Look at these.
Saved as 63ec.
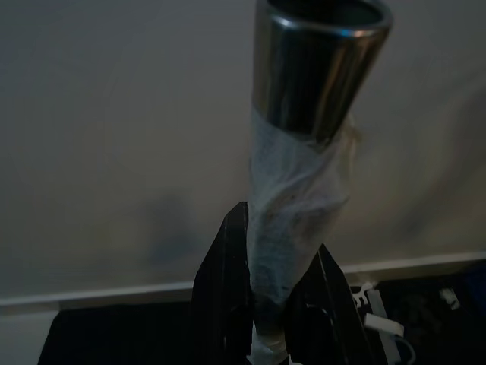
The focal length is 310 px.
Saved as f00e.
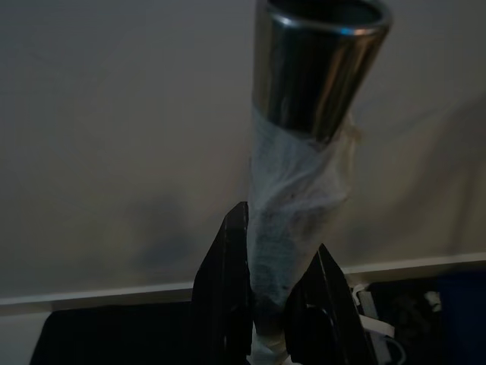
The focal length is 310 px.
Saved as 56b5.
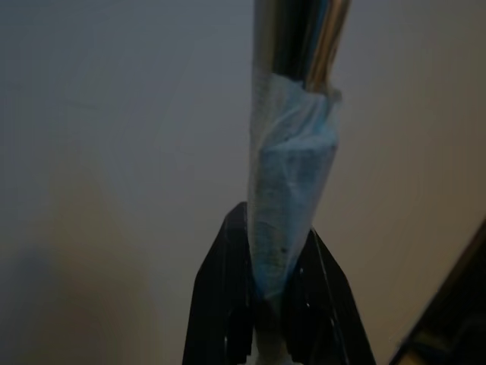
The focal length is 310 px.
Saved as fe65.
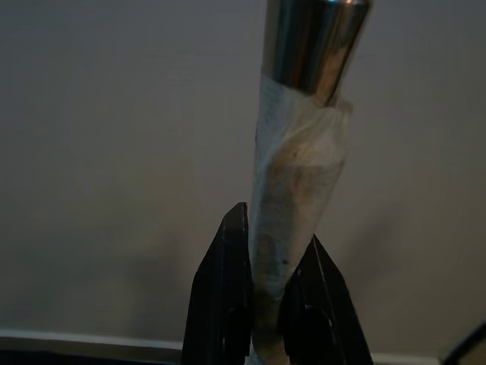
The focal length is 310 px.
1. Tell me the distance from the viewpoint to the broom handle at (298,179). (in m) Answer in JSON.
{"answer_m": 0.058}
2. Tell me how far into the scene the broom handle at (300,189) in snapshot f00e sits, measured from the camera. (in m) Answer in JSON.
{"answer_m": 0.056}
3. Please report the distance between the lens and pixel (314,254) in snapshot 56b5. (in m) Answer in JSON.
{"answer_m": 0.072}
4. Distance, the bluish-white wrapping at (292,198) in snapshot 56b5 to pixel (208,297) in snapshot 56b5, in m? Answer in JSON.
{"answer_m": 0.028}
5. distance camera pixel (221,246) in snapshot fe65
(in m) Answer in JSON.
{"answer_m": 0.075}
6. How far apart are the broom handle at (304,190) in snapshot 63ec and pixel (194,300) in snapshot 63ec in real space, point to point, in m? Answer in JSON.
{"answer_m": 0.034}
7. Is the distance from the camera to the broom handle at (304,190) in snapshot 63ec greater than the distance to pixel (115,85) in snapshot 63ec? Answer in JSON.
{"answer": false}
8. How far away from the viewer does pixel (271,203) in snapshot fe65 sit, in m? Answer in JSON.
{"answer_m": 0.060}
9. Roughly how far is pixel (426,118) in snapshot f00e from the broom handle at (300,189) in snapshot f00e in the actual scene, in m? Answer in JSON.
{"answer_m": 0.443}
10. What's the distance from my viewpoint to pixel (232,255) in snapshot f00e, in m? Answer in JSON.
{"answer_m": 0.071}
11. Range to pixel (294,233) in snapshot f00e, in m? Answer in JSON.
{"answer_m": 0.058}
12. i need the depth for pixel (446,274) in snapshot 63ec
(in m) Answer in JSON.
{"answer_m": 0.820}
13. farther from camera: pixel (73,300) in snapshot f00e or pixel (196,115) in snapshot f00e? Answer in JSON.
{"answer": "pixel (73,300) in snapshot f00e"}
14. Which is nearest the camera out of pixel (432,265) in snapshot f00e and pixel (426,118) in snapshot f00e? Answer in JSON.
{"answer": "pixel (426,118) in snapshot f00e"}
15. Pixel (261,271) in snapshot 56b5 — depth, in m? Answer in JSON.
{"answer_m": 0.067}
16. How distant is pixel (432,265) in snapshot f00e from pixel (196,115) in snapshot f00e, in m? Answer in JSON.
{"answer_m": 0.757}
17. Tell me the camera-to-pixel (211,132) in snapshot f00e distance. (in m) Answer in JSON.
{"answer_m": 0.396}
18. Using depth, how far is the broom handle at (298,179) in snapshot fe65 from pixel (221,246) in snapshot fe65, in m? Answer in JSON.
{"answer_m": 0.029}
